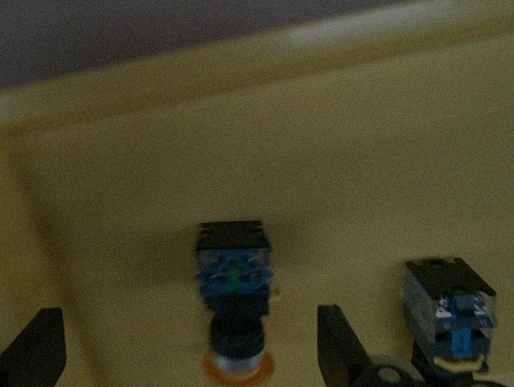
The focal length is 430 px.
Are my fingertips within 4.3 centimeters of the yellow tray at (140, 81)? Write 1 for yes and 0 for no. 0
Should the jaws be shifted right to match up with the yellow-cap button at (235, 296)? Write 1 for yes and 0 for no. 1
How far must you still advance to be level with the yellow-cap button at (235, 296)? About 4 centimeters
